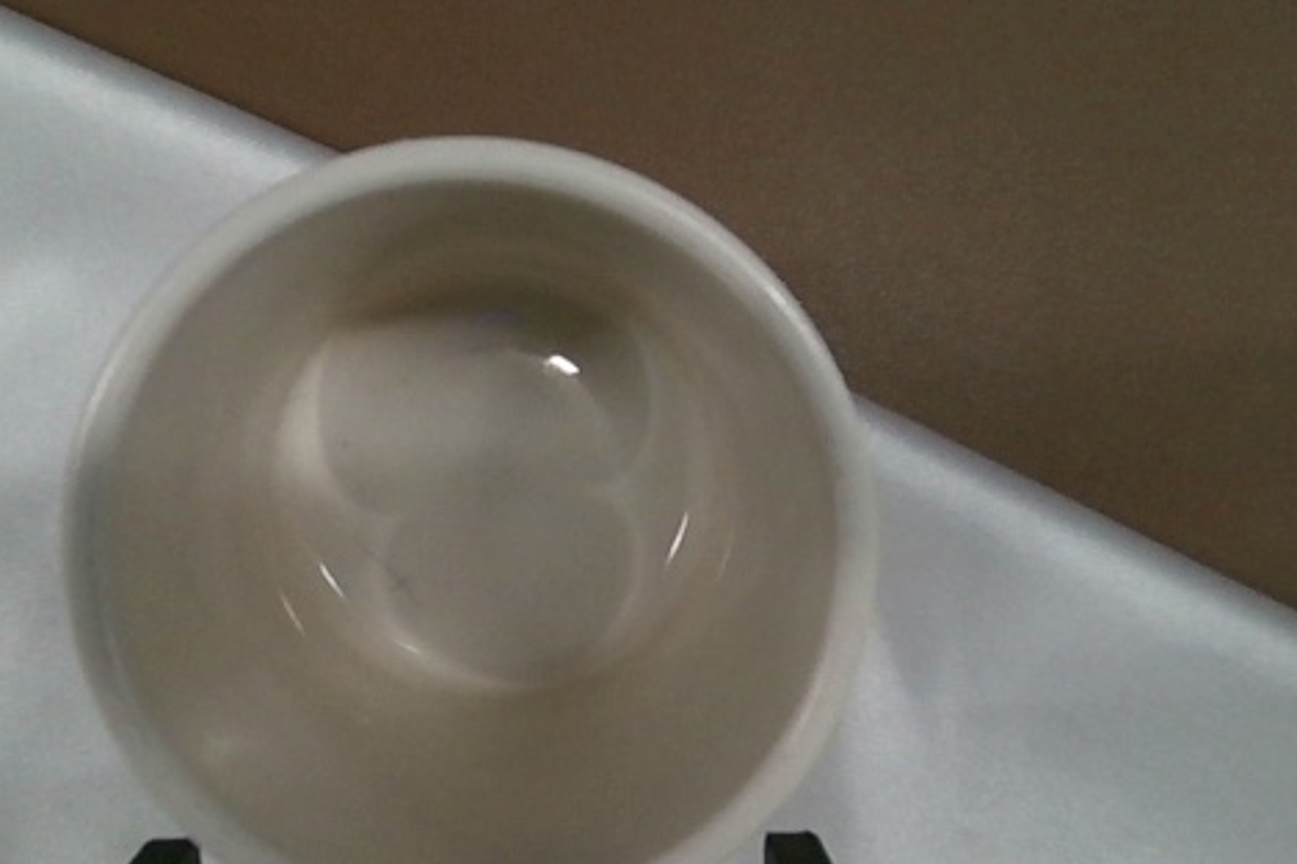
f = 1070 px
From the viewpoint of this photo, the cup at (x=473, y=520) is 0.21 metres away.
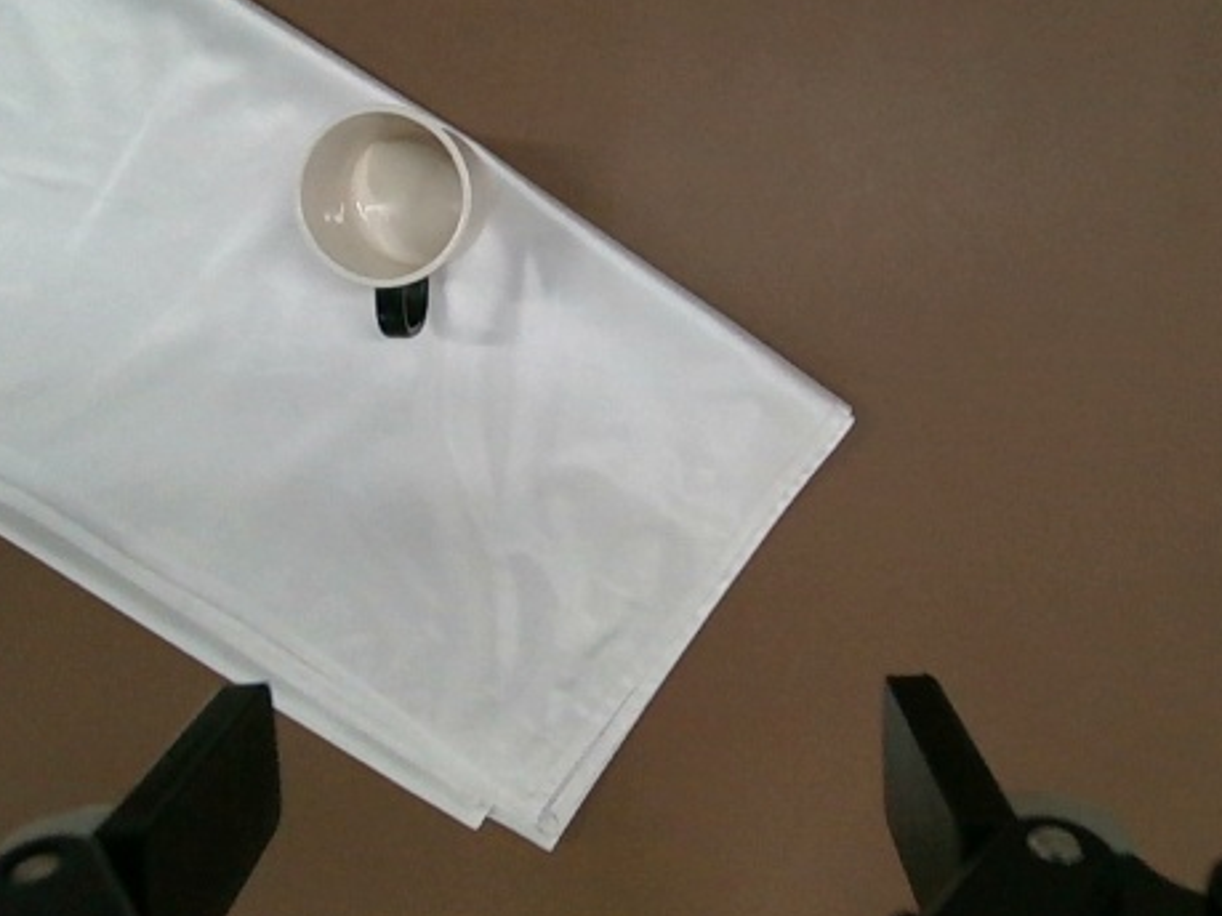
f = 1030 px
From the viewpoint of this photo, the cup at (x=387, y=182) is 0.62 metres away.
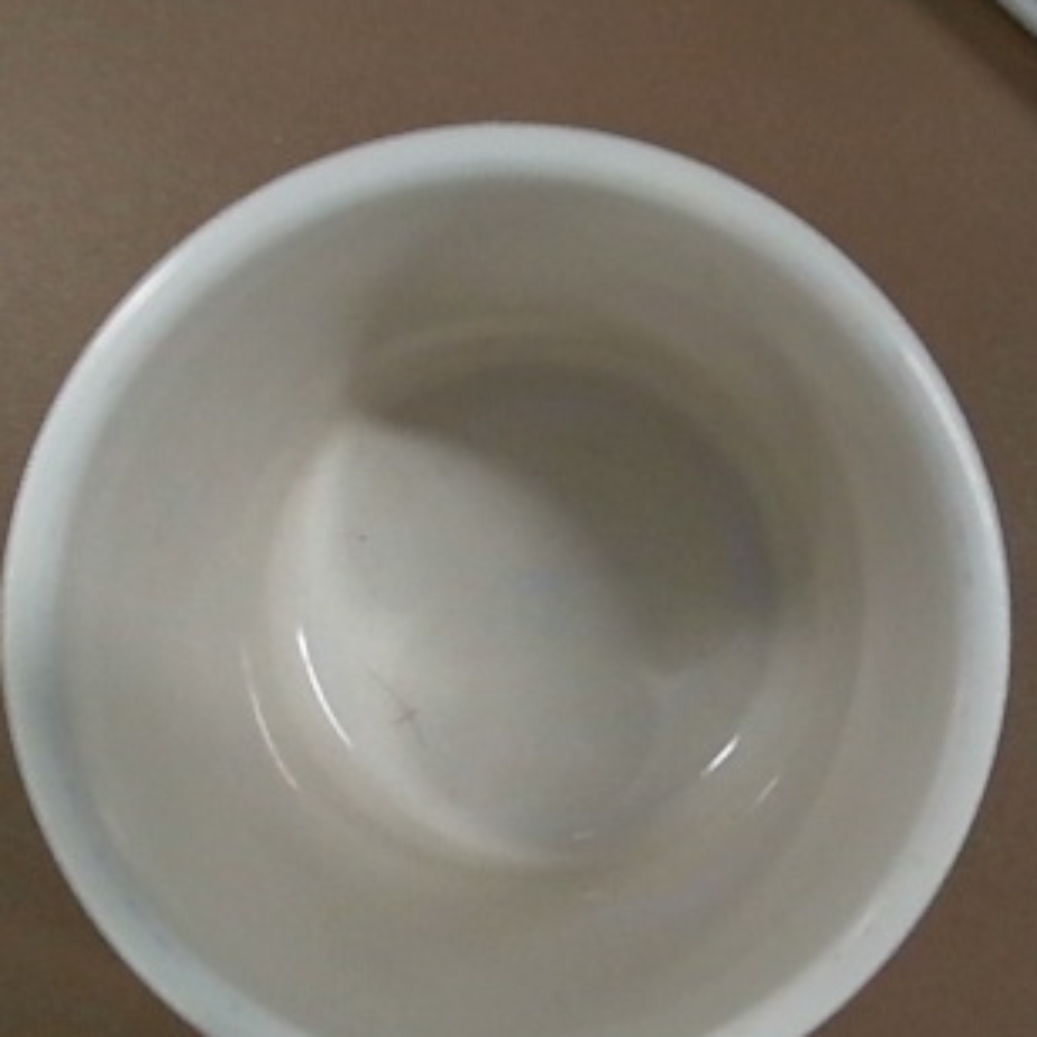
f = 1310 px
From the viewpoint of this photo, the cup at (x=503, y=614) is 0.20 metres away.
